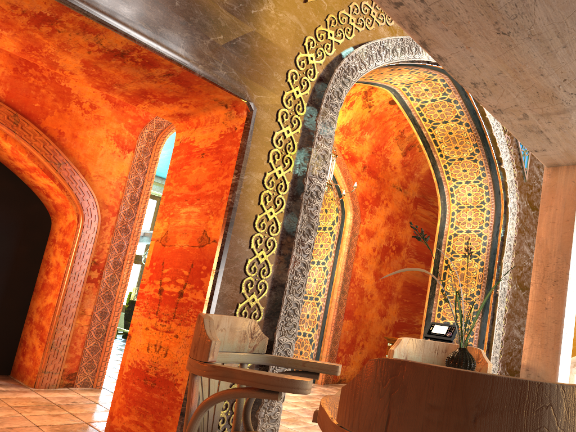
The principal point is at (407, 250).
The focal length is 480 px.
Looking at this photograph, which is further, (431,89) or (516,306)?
(516,306)

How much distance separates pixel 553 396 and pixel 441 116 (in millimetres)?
6191

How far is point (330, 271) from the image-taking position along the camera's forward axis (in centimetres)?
900

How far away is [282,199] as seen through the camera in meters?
3.88

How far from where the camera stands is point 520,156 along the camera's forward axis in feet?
24.6

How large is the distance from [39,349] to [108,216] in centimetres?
165

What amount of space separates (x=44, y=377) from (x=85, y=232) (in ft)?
5.41

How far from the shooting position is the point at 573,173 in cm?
324

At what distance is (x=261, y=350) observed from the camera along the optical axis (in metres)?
2.33

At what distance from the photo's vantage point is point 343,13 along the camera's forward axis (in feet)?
14.3

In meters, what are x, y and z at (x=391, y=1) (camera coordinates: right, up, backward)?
(-0.06, 0.97, -1.86)

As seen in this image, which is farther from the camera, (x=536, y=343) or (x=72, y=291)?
(x=72, y=291)

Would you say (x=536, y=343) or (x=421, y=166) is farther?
(x=421, y=166)

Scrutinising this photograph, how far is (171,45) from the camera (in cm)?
313

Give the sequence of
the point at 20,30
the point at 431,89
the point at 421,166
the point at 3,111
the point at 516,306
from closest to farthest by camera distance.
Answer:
the point at 20,30, the point at 3,111, the point at 431,89, the point at 516,306, the point at 421,166

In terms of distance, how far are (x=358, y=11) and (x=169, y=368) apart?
3.50m

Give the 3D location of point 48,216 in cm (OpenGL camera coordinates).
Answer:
(-443, 42, -598)

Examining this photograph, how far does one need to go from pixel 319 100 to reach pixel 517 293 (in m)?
4.73

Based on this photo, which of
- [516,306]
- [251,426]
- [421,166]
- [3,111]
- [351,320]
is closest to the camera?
[251,426]

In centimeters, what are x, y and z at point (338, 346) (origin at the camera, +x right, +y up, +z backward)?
(-119, -180, -895)

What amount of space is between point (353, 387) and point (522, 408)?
0.35m

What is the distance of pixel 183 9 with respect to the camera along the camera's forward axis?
126 inches

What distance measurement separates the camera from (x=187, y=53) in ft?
10.6
